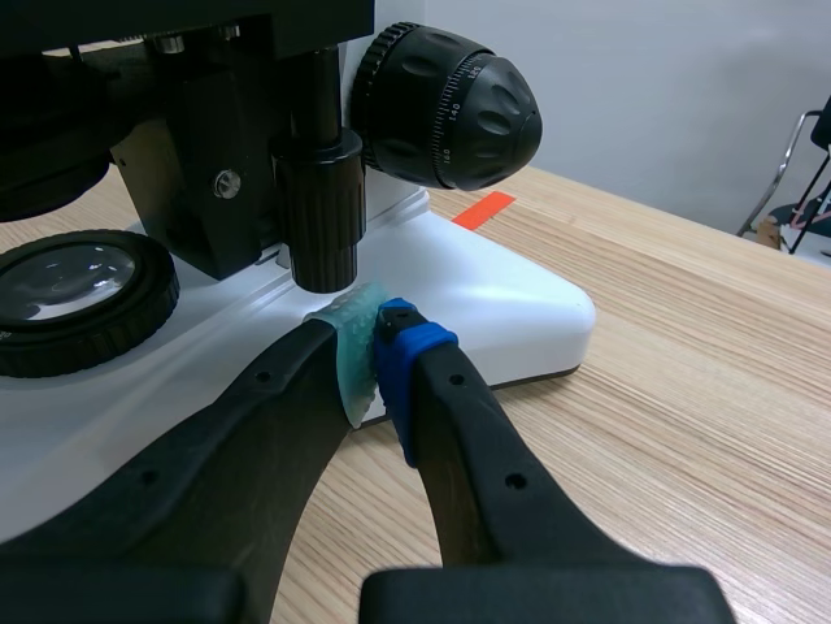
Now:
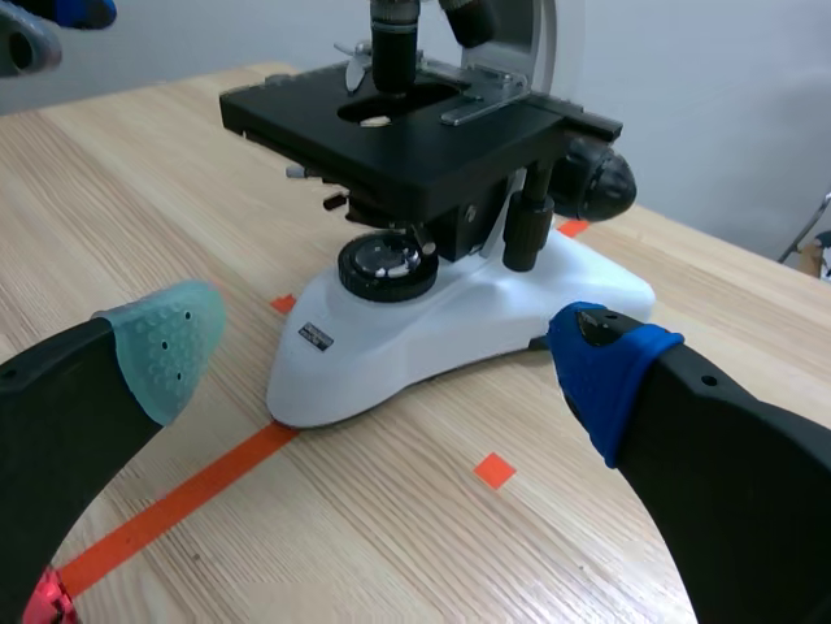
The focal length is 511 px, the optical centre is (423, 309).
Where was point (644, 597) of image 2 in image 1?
out of view
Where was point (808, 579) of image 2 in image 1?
on the gripper
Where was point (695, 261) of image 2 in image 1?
[650, 248]
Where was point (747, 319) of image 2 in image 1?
[732, 328]
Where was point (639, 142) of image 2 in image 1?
[577, 119]
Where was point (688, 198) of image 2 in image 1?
[634, 179]
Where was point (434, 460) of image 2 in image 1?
out of view
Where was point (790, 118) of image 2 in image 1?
[736, 84]
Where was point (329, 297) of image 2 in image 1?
out of view
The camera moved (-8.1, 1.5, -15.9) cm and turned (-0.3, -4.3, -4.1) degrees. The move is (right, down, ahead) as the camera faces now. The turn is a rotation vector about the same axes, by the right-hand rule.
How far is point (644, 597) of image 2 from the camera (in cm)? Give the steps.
Same point in image 1: out of view, so can't triangulate
Depth ≈ 26.4 cm
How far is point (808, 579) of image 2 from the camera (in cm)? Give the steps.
Same point in image 1: it moves with the camera, so can't triangulate
Depth ≈ 6.2 cm
